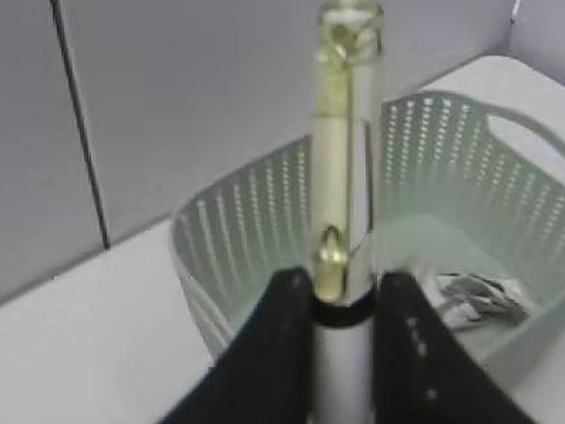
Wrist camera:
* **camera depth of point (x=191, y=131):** 43.7 centimetres.
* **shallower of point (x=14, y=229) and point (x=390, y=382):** Point (x=390, y=382).
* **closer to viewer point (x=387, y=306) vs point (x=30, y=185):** Point (x=387, y=306).
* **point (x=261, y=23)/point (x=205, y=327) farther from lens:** Point (x=261, y=23).
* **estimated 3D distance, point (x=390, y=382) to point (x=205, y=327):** 23.9 centimetres.
